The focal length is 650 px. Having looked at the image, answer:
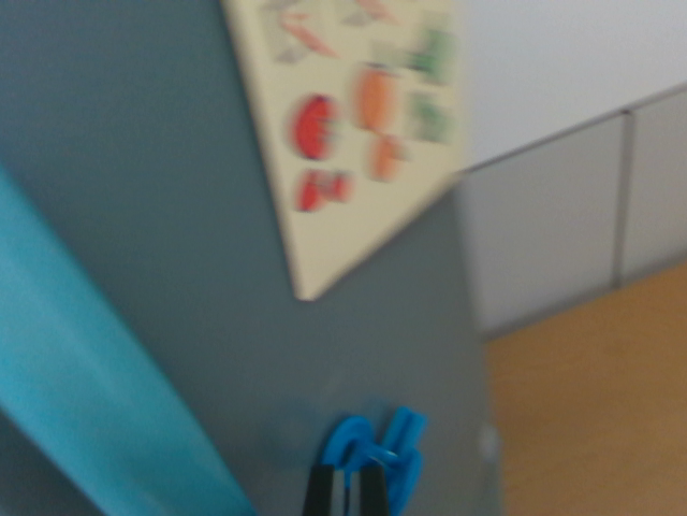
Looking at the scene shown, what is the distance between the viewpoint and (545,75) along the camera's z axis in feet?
1.44

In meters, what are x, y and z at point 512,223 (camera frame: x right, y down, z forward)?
(0.129, -0.033, 0.515)

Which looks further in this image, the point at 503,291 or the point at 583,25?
the point at 503,291

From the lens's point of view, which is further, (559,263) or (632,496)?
(559,263)

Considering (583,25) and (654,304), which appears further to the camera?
(654,304)

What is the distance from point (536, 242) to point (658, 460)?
0.18 meters

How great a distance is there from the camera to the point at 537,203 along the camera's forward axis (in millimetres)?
509

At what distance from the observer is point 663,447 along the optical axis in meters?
0.46

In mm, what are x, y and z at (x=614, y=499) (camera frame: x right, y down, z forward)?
(180, 158, 447)

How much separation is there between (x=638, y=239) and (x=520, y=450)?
0.711ft

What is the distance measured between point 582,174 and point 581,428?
190mm

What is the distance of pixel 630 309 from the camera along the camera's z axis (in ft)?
1.81

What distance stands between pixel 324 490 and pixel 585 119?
0.41 meters

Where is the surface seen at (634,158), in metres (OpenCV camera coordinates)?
(0.221, -0.082, 0.509)

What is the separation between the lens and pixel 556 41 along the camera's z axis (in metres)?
0.43

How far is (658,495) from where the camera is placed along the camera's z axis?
0.44 m

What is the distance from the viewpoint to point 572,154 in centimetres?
48.8

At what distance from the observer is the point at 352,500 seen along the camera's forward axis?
5.11 inches

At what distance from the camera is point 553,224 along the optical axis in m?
0.53

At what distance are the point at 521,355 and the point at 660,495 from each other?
0.15 meters

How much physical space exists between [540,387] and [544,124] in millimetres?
204
